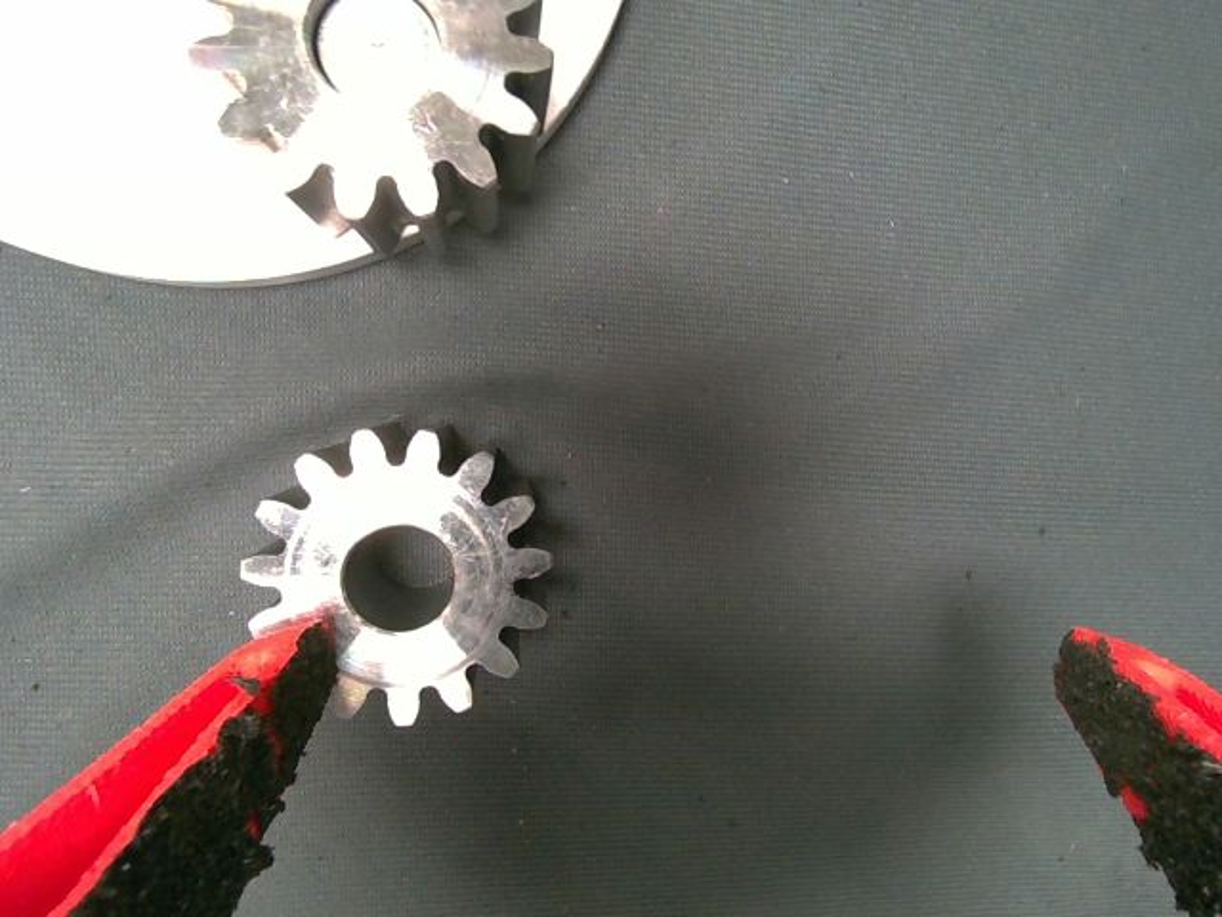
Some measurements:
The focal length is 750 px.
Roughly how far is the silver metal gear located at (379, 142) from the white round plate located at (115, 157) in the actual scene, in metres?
About 0.047 m.
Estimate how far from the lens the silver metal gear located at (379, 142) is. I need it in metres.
About 0.087 m.
